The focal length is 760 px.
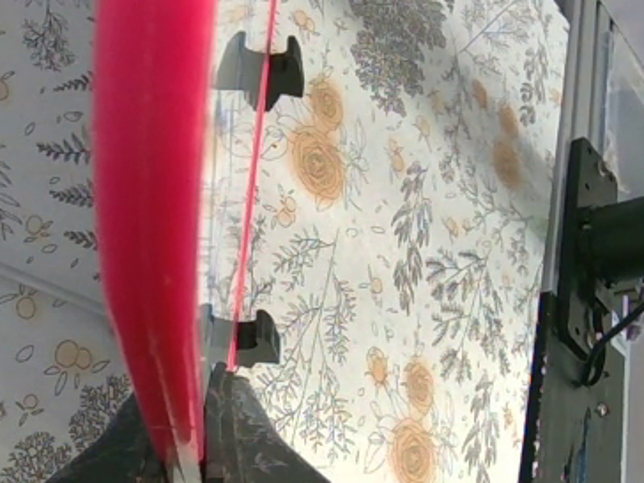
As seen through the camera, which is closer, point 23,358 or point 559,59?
point 23,358

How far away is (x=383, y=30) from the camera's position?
20.36 inches

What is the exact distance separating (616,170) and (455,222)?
0.303m

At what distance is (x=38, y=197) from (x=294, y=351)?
151 millimetres

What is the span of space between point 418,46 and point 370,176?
5.09 inches

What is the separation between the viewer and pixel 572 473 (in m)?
0.560

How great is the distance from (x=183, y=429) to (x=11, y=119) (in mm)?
236

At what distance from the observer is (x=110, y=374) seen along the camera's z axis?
0.974 feet

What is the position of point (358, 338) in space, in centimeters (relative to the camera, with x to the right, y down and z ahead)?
(1.8, 5.4, 42.1)

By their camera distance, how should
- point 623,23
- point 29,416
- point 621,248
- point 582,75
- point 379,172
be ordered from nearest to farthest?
point 29,416
point 379,172
point 621,248
point 582,75
point 623,23

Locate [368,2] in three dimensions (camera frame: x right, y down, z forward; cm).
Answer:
(2.7, -15.4, 51.4)

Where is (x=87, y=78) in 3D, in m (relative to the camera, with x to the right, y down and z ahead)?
(-0.103, -0.071, 0.327)

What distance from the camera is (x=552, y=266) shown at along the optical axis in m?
0.618

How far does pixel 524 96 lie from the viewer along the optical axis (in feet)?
2.157

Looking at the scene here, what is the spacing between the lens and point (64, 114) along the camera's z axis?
0.312 m

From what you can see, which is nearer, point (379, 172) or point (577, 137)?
point (379, 172)

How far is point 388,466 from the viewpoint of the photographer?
41.3 cm

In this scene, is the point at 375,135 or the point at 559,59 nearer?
the point at 375,135

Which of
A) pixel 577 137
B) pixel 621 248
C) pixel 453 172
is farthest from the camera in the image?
pixel 577 137

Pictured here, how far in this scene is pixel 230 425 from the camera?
10.4 centimetres

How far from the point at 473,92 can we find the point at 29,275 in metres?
0.400

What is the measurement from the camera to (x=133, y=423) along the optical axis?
10.4 cm

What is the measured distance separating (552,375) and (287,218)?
0.891 ft
